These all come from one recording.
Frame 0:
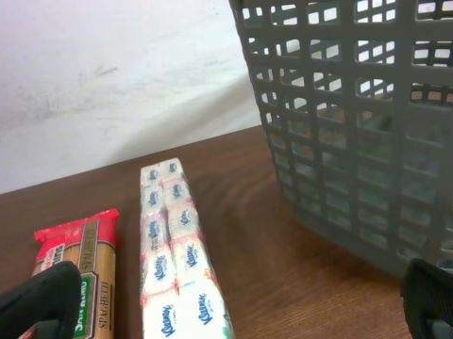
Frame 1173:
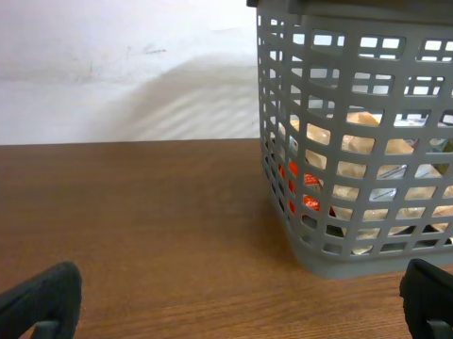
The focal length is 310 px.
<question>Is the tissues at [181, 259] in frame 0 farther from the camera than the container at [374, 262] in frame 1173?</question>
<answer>no</answer>
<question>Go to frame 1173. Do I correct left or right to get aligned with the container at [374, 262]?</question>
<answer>right</answer>
